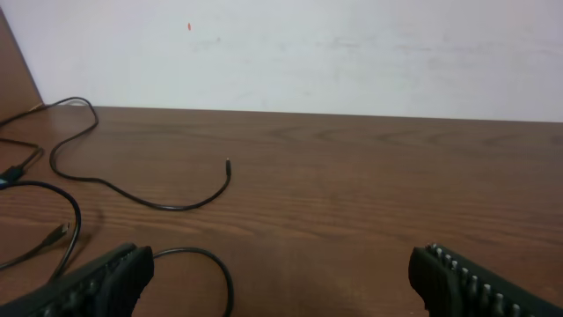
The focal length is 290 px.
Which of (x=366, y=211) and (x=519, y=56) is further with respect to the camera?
(x=519, y=56)

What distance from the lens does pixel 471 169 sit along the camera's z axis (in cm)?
44.3

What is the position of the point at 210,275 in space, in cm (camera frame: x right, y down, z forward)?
(-7.0, 11.2, 27.4)

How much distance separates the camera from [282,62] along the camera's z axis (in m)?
0.563

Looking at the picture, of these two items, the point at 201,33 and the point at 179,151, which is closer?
the point at 179,151

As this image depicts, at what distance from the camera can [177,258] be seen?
290 mm

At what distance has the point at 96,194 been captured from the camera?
14.69 inches

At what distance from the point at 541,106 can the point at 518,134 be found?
10.3 cm

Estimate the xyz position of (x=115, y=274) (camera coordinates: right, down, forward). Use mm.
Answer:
(-48, 33, 81)

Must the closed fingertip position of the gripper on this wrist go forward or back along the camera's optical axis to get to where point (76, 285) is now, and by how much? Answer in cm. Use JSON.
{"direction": "back", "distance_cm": 2.9}

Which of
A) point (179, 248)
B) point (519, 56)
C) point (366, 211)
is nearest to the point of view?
point (179, 248)

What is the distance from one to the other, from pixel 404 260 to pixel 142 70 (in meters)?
0.584

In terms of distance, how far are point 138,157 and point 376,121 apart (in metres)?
0.451

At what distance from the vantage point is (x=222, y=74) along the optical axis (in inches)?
22.90

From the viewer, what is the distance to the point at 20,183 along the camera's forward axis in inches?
15.15

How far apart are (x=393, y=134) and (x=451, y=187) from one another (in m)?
0.164

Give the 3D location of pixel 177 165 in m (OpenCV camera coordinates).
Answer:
(-0.162, 0.010, 0.435)

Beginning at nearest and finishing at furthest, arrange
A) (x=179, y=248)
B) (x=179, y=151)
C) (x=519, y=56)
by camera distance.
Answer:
(x=179, y=248)
(x=179, y=151)
(x=519, y=56)

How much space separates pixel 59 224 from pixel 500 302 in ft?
1.332

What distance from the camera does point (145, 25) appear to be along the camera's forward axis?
1.776 ft

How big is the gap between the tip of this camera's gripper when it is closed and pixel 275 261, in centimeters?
20.8

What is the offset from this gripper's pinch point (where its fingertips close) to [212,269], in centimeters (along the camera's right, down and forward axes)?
(-6.9, 7.5, 18.6)

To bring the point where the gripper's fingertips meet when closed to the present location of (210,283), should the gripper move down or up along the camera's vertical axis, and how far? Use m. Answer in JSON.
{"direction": "down", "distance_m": 0.083}

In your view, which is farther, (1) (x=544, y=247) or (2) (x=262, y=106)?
(2) (x=262, y=106)

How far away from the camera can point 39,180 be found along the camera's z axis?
397 mm

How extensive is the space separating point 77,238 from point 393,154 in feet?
1.457

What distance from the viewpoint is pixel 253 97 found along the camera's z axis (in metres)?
0.603
